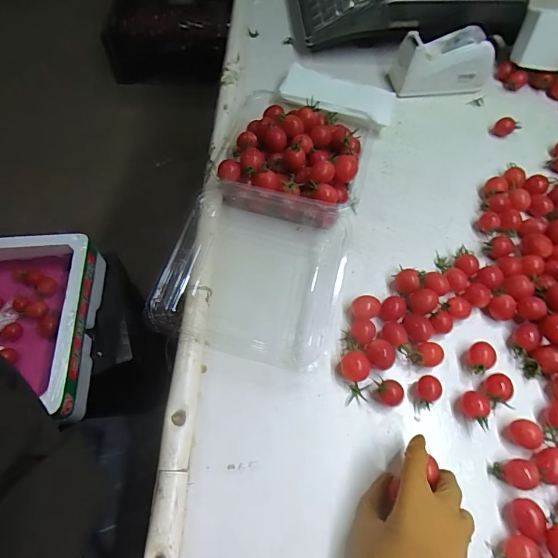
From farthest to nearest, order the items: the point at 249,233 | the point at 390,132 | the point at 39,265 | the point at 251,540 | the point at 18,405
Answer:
the point at 39,265 → the point at 390,132 → the point at 249,233 → the point at 251,540 → the point at 18,405

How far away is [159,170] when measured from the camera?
1.558 meters

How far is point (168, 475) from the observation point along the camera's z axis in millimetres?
319

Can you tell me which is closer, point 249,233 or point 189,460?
point 189,460

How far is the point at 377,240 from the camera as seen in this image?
469 mm

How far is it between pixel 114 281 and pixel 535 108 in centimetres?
75.4

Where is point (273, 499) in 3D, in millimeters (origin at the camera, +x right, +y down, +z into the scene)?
(-5, 192, 335)

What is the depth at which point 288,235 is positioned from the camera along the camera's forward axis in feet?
1.517

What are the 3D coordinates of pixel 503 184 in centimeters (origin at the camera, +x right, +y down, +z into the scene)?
(28.6, -12.1, 49.3)

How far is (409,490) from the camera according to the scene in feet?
0.941

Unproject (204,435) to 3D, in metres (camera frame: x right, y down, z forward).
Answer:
(-0.069, 0.145, 0.358)

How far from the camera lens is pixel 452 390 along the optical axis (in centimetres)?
39.0

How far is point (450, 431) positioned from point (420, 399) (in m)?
0.041

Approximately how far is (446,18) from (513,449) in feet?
1.882

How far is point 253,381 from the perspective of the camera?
383 millimetres

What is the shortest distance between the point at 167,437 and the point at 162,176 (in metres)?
1.415

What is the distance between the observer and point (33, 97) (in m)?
1.350

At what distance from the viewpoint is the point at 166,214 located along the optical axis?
64.57 inches

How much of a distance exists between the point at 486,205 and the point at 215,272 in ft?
1.128

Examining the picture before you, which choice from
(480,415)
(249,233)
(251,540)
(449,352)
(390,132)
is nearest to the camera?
(251,540)

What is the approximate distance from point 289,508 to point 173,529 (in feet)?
0.316

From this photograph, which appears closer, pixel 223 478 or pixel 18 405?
pixel 18 405
